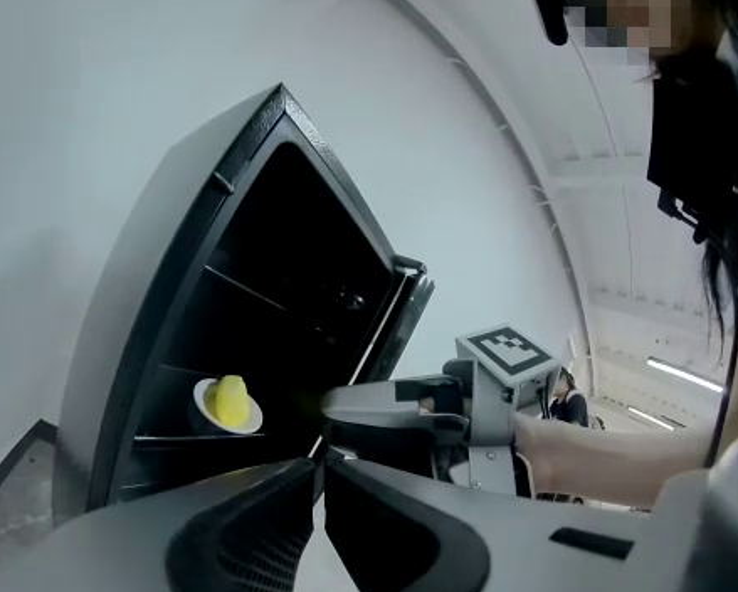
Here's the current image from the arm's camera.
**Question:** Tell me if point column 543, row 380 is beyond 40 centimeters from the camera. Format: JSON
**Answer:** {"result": false}

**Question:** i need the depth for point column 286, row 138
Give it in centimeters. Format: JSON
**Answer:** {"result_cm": 21}

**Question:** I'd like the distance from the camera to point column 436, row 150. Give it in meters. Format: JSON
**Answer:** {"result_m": 1.32}

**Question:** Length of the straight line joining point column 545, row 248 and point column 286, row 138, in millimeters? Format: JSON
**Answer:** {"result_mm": 2738}

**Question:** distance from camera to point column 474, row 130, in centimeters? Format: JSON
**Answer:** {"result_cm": 152}

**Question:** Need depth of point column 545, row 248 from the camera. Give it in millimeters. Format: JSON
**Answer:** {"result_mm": 2284}

